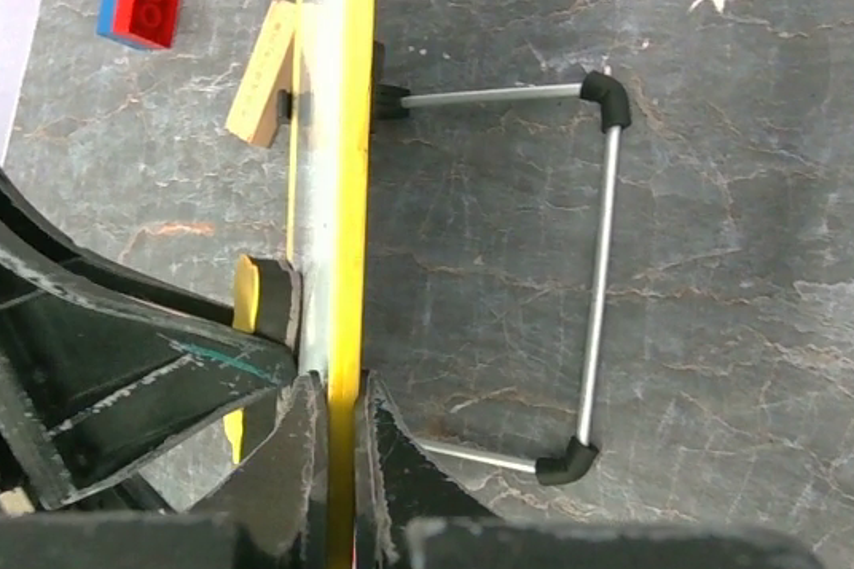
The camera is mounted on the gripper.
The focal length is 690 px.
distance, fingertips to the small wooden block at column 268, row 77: 10.2 inches
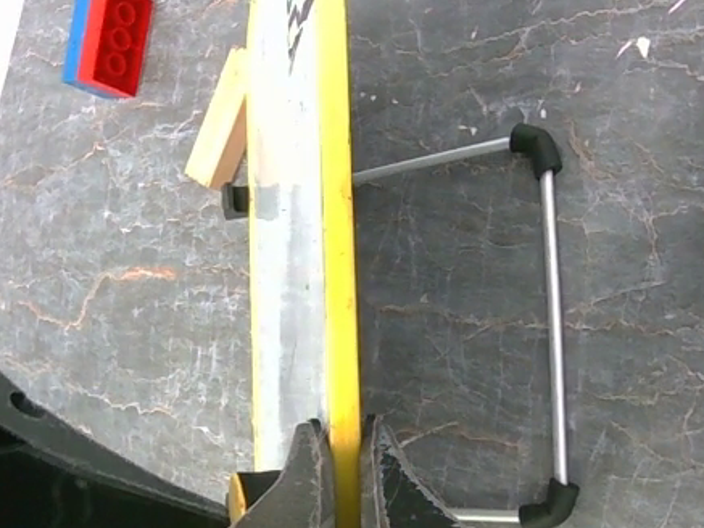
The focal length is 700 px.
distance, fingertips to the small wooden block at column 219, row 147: 10.7 inches
